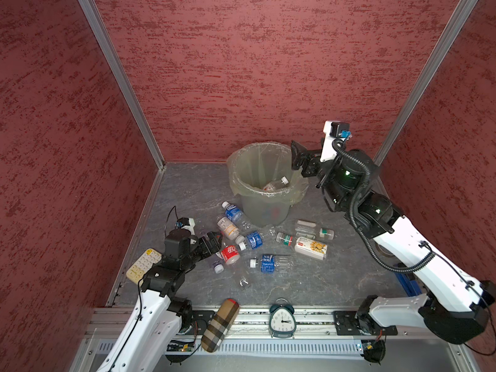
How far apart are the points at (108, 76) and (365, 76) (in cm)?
99.1
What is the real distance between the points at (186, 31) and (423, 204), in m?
1.115
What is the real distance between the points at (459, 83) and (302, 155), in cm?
67.0
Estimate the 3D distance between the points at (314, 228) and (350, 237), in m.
0.161
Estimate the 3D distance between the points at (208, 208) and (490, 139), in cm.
102.3
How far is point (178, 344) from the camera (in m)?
0.748
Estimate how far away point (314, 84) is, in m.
0.917
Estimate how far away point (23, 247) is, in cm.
54.0
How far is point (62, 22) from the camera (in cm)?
64.4
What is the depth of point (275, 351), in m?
0.714
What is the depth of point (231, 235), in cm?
91.3
